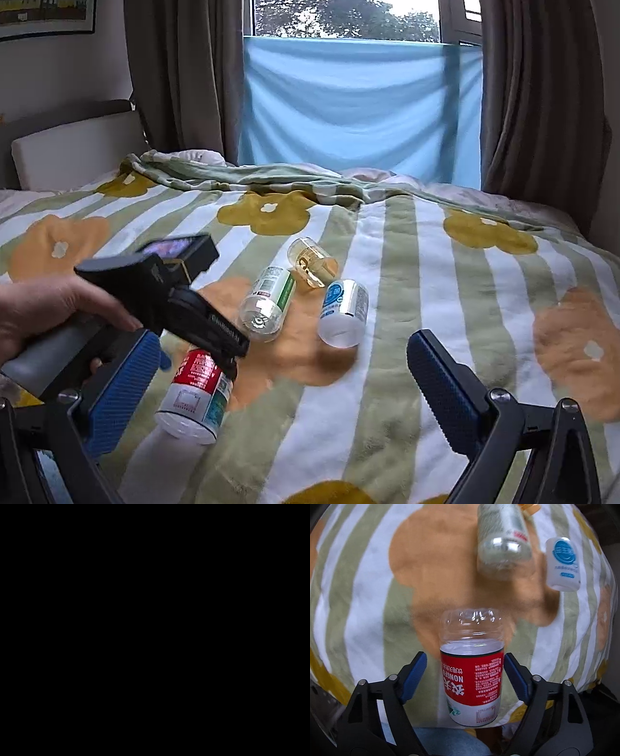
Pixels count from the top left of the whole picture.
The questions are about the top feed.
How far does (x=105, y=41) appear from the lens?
3.034 ft

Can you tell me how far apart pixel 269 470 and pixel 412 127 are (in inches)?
48.92

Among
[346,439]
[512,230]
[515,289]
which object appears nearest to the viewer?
[346,439]

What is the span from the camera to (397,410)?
28.2 cm

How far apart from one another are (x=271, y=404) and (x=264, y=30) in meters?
1.433

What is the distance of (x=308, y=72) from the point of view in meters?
1.085

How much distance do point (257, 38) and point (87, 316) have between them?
1.331 m

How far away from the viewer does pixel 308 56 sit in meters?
1.054

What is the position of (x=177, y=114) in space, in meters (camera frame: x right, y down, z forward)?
(-0.594, -0.634, 1.150)

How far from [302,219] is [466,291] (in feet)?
1.294

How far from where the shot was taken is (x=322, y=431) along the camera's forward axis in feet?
0.865

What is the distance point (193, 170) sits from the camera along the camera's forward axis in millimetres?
875

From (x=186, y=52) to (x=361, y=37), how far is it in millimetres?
772

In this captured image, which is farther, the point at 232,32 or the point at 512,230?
the point at 232,32

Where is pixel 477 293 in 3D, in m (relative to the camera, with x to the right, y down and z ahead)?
(0.287, 0.071, 0.442)

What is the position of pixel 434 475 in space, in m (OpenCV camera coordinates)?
(0.128, 0.217, 0.208)

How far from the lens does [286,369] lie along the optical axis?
33.7 centimetres

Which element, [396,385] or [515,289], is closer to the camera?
[396,385]

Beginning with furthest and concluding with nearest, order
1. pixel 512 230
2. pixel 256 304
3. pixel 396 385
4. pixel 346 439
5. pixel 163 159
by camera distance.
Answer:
pixel 163 159 > pixel 512 230 > pixel 256 304 > pixel 396 385 > pixel 346 439

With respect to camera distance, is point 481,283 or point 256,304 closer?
point 256,304

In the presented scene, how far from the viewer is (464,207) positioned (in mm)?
762

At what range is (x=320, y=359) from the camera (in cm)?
35.1

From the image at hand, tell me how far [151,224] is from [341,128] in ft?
2.872
